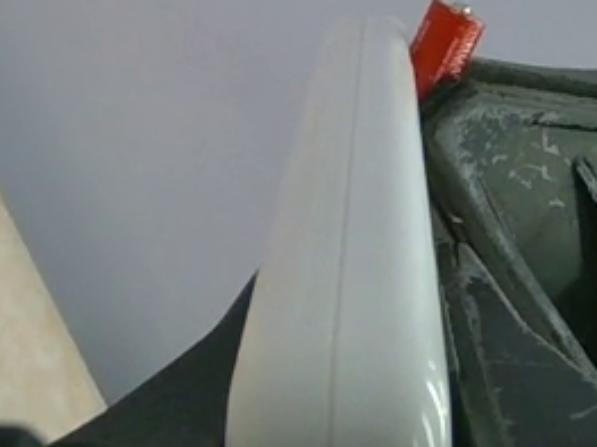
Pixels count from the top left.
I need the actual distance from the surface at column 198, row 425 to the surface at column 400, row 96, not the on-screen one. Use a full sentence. From the surface at column 198, row 425 to the surface at column 400, row 96 it is 7.1 cm.
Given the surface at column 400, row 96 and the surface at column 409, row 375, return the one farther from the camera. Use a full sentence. Comparing the surface at column 409, row 375 and the surface at column 400, row 96, the more distant object is the surface at column 400, row 96.
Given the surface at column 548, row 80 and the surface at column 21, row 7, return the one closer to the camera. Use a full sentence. Between the surface at column 21, row 7 and the surface at column 548, row 80, the nearer to the camera turns out to be the surface at column 548, row 80.
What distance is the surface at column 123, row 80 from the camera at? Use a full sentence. The surface at column 123, row 80 appears at a camera distance of 83.6 cm.
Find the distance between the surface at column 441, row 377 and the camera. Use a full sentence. From where the picture was taken, the surface at column 441, row 377 is about 8.4 cm away.
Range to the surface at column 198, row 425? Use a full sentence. The camera sees the surface at column 198, row 425 at a depth of 8.5 cm.
